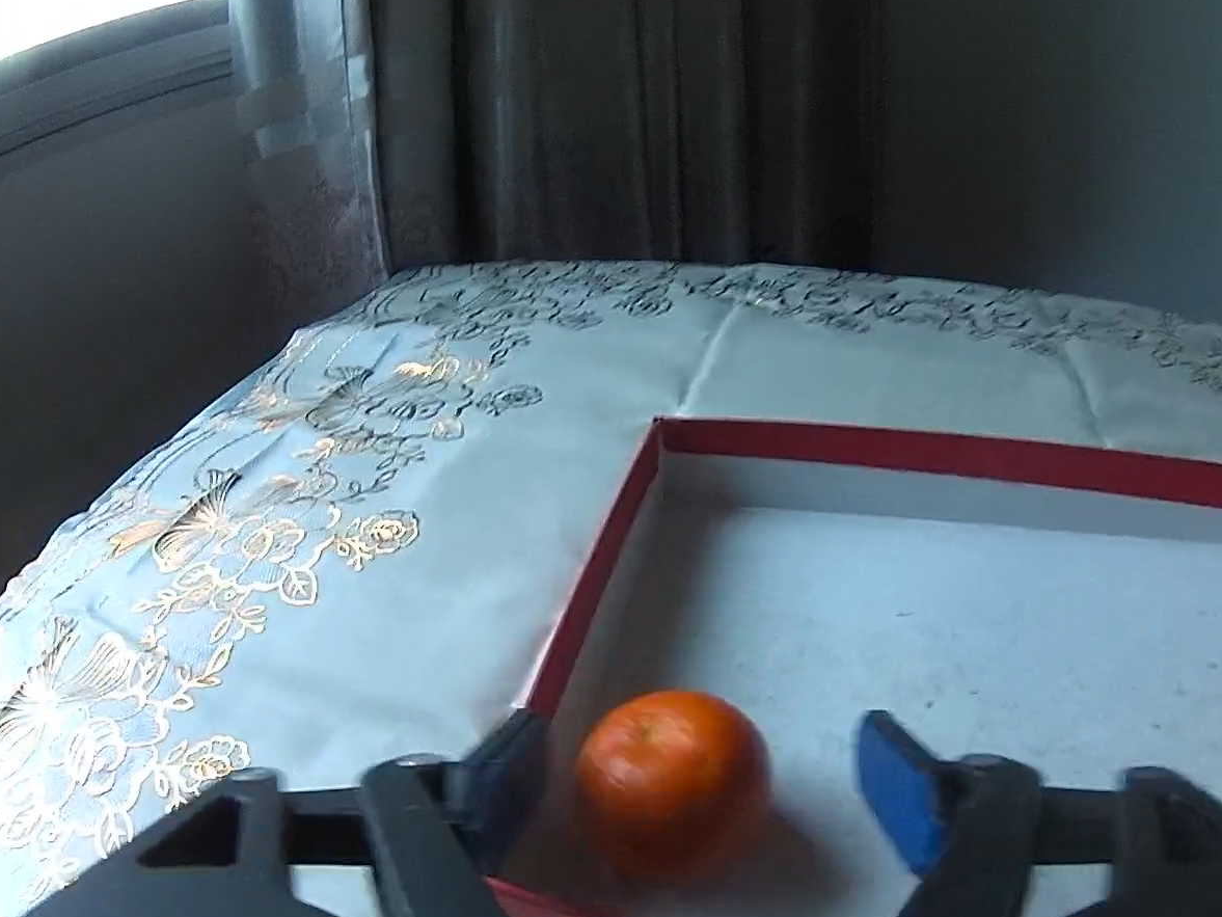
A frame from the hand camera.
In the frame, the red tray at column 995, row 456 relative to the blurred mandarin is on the right.
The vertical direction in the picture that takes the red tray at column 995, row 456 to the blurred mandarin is down.
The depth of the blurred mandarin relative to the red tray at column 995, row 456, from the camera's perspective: closer.
